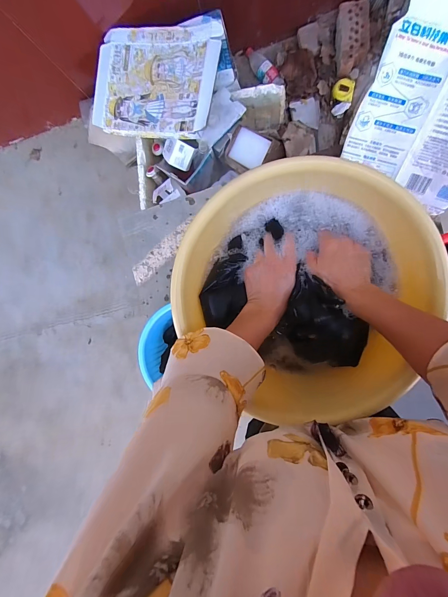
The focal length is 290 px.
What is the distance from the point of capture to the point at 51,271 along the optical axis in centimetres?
152.2

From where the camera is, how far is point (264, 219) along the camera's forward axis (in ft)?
1.550

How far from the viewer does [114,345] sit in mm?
1436

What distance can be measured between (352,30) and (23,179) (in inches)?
65.73

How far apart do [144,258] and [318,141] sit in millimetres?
927

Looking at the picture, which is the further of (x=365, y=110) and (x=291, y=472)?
(x=365, y=110)

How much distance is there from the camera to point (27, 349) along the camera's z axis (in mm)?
1470

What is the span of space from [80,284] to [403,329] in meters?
1.478

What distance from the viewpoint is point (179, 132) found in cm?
100.9

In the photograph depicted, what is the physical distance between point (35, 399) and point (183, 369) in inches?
61.01

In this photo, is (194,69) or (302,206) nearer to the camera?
(302,206)

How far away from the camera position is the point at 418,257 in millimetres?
403

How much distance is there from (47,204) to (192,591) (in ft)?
5.745

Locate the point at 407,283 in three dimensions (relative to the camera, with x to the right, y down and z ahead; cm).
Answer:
(27.2, -2.3, 43.0)

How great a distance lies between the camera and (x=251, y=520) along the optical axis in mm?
190

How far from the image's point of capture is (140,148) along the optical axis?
3.712 feet

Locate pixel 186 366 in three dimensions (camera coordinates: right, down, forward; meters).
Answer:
(-0.046, 0.083, 0.354)

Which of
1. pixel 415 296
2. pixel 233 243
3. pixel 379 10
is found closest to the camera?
pixel 415 296

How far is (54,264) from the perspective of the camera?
152.1cm

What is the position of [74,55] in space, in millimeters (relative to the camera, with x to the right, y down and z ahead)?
(-615, -998, 1192)

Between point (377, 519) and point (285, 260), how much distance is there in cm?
33.7

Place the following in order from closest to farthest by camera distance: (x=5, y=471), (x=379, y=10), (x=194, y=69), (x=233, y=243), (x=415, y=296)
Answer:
(x=415, y=296), (x=233, y=243), (x=194, y=69), (x=379, y=10), (x=5, y=471)

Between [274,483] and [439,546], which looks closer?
[439,546]
